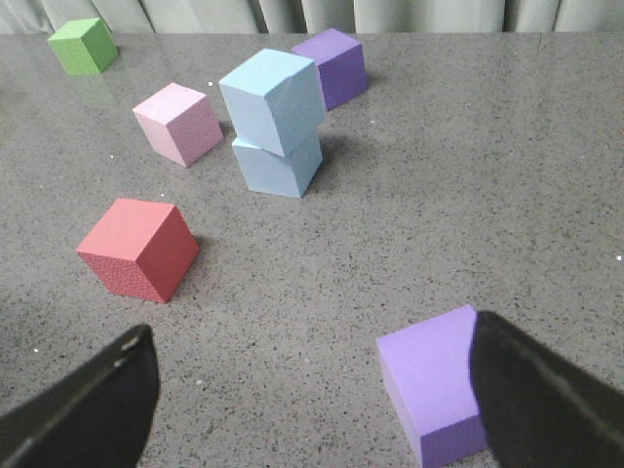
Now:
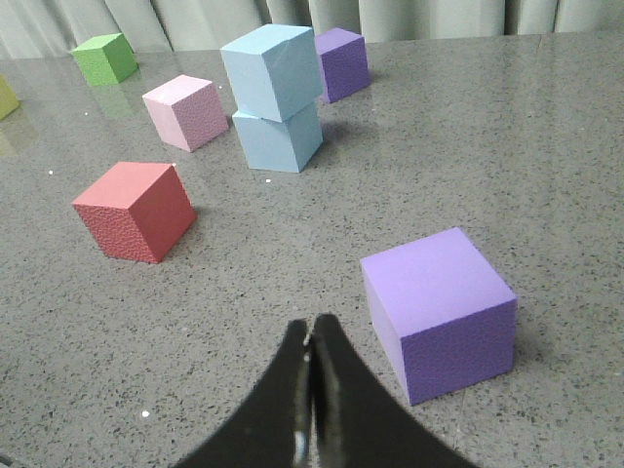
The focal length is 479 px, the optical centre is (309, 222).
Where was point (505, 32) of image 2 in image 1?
[505, 27]
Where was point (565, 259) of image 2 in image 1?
[566, 313]
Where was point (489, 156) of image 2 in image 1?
[491, 187]
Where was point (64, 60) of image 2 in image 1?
[38, 40]
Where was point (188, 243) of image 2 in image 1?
[194, 279]
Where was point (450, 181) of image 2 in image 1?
[453, 216]
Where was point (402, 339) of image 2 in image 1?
[421, 437]
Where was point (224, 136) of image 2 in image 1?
[220, 149]
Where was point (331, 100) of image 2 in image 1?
[328, 109]
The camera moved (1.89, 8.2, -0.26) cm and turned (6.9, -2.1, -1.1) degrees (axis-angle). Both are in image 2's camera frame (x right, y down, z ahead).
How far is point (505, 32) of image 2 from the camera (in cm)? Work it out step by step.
In image 1: (505, 27)
Lens distortion: small
With the camera's turn undone = (505, 27) rotated by (-6.9, 2.1, 1.1) degrees = (521, 93)
Disparity in y = 93 - 32 = 61 px
Pixels from centre = 93 - 222 = -129 px
Depth = (focal length * move down - pixels from centre * move ahead) / disparity = (479 * 8.2 - (-129) * (-0.26)) / 61 = (3927.8 - 33.54) / 61 = 3894.26 / 61 = 63.8 cm
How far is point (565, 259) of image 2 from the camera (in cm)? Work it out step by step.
In image 1: (566, 313)
Lens distortion: small
With the camera's turn undone = (566, 313) rotated by (-6.9, 2.1, 1.1) degrees = (595, 383)
Disparity in y = 383 - 259 = 124 px
Pixels from centre = 383 - 222 = 161 px
Depth = (focal length * move down - pixels from centre * move ahead) / disparity = (479 * 8.2 - 161 * (-0.26)) / 124 = (3927.8 - (-41.86)) / 124 = 3969.66 / 124 = 32.0 cm
